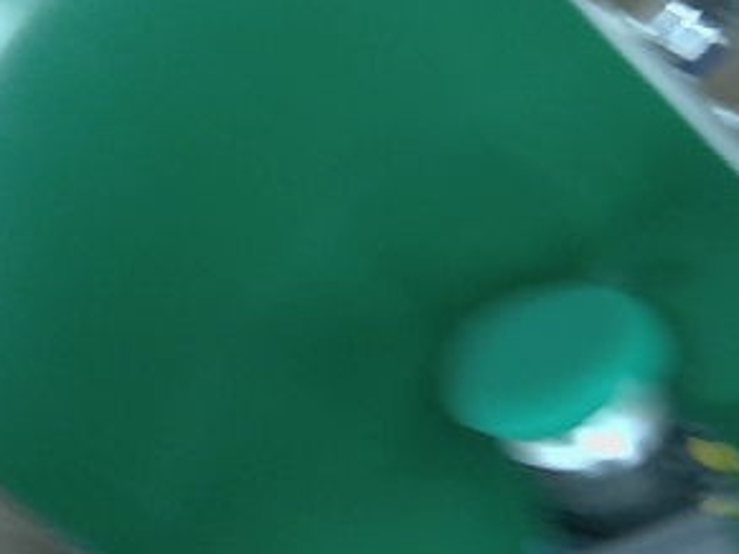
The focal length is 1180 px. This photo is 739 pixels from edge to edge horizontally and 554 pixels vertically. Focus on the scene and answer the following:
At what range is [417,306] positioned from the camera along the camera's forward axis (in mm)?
230

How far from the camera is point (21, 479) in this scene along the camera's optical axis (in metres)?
0.244

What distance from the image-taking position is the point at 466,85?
0.694 ft

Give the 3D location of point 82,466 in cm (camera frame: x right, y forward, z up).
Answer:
(-5.8, 24.3, -3.8)

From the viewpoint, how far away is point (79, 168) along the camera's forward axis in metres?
0.218

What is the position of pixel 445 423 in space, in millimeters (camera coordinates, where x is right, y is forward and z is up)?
(15, 241, -29)

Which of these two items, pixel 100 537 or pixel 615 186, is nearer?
pixel 615 186

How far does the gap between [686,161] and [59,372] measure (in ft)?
0.418

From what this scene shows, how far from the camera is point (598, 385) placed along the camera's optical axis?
0.728 ft

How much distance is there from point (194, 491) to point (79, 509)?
0.024 m

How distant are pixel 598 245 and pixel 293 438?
2.86 inches

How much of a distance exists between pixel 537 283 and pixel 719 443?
2.10 inches

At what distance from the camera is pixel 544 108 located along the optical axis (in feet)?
0.700

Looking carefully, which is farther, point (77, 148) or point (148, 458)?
point (148, 458)

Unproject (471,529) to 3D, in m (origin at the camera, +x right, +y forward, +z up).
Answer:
(0.021, 0.251, -0.053)

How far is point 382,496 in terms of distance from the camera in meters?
0.248

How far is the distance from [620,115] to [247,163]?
69 millimetres

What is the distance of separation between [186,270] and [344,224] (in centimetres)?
3.1

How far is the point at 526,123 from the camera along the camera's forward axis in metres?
0.215

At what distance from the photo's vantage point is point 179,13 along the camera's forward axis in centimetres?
20.6
